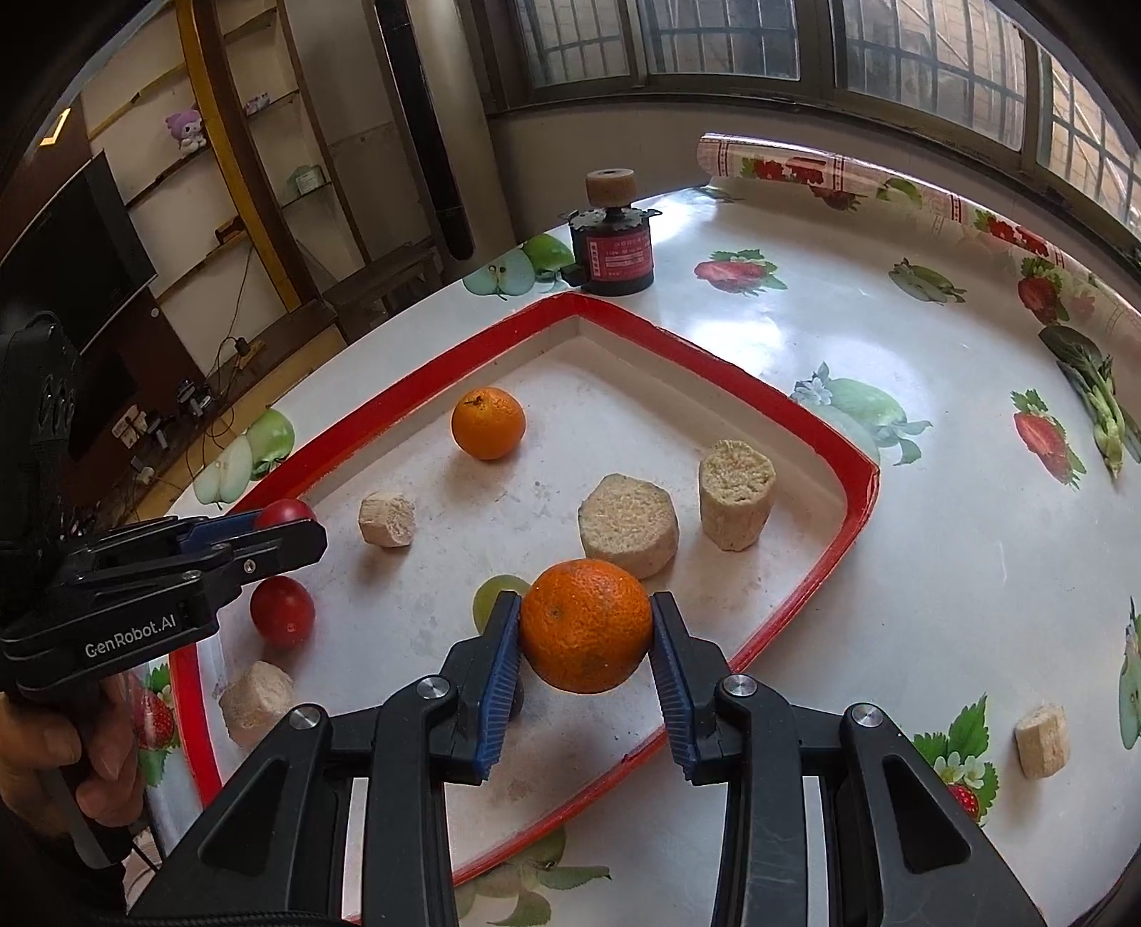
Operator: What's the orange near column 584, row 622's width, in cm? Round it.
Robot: roughly 3 cm
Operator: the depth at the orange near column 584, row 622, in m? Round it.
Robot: roughly 0.10 m
